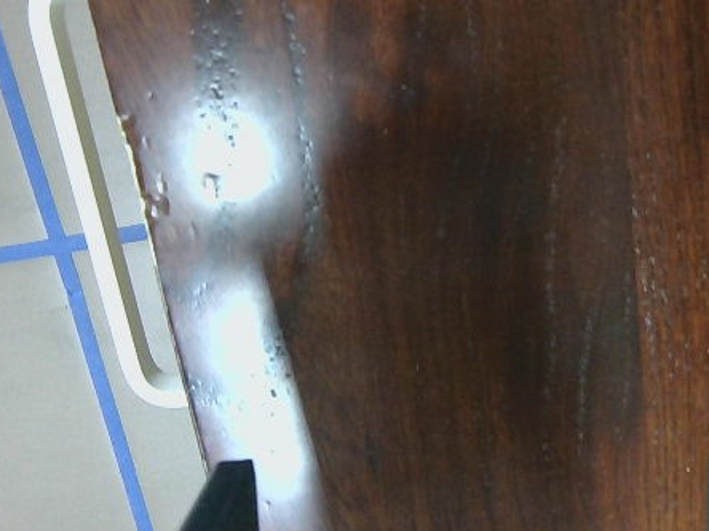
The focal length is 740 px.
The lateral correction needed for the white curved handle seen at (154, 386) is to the left.
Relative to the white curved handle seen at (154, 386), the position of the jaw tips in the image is lower.
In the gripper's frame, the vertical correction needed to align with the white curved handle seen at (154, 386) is 1 in down.
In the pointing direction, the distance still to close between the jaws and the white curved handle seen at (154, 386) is 5 in.
